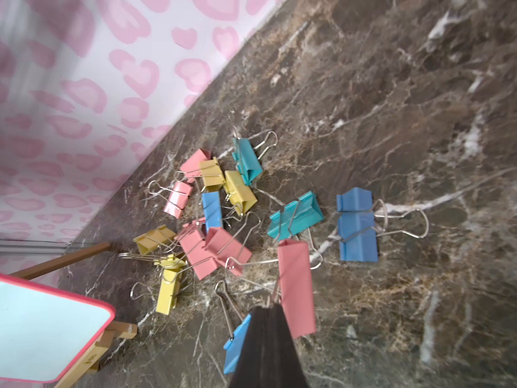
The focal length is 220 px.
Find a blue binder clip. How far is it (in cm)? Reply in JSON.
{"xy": [303, 210], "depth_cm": 18.9}
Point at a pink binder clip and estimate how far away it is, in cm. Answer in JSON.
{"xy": [202, 155], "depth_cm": 30.9}
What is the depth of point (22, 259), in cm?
69.0
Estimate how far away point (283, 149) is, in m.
0.241
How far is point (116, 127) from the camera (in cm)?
43.7
